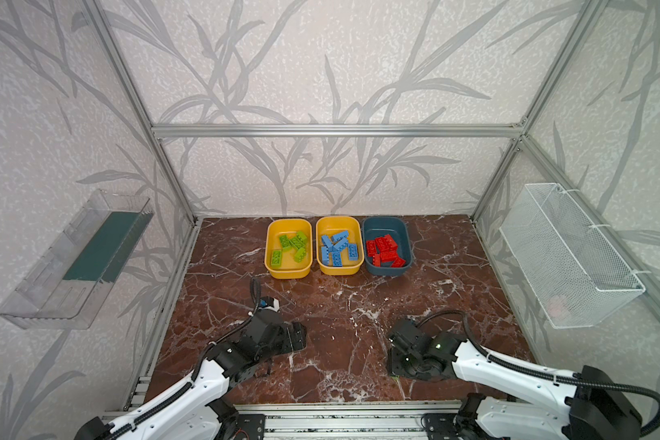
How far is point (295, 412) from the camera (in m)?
0.789
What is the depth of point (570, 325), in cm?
72.1
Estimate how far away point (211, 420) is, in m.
0.621
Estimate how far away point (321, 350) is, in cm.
88.6
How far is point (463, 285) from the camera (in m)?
1.029
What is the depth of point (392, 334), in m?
0.673
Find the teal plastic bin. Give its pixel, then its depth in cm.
(401, 235), 113.7 cm
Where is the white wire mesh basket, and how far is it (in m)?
(571, 271), 0.658 m
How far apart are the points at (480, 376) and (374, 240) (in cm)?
64.2
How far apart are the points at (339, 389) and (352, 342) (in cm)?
13.8
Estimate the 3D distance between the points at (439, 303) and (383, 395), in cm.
35.5
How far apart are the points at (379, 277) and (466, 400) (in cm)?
45.6
